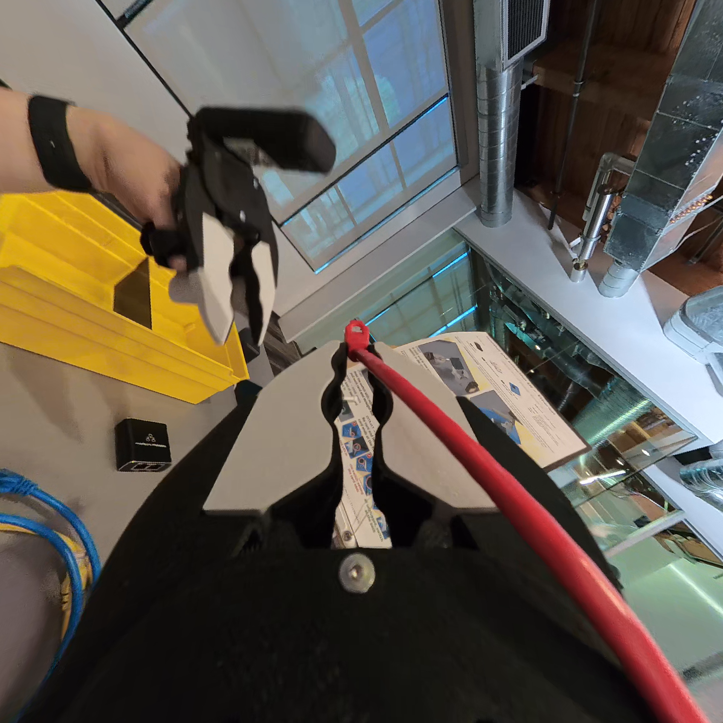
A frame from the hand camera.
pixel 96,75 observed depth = 6.0 ft
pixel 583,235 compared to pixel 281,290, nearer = pixel 583,235
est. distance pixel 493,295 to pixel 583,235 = 7.0 ft
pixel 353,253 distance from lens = 11.9 ft
